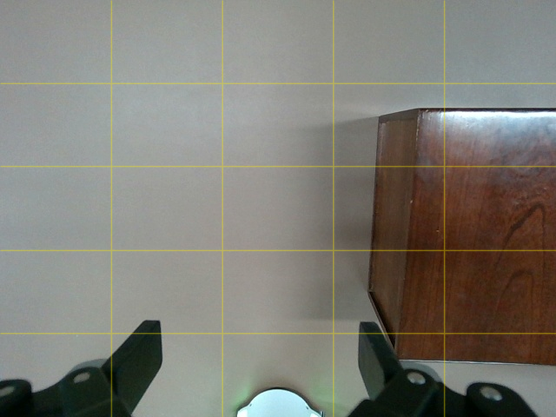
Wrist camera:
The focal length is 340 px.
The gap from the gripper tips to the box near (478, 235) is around 373 mm.
